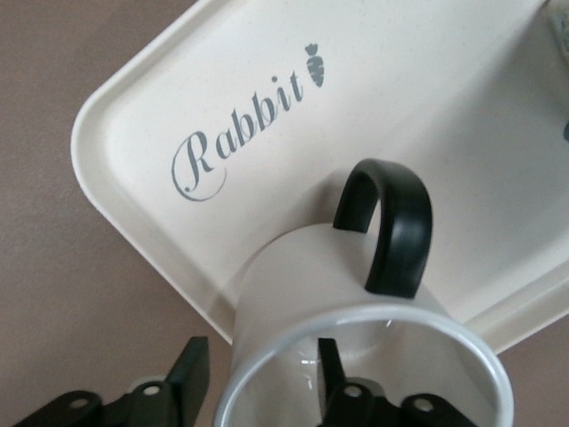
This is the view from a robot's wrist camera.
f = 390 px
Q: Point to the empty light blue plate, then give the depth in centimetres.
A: I don't see an empty light blue plate.
Q: Can the camera see the cream tray right now?
A: yes
Q: Where in the image do you see the white cup, and how far from the camera (in centimetres)?
A: column 311, row 293, 12.0cm
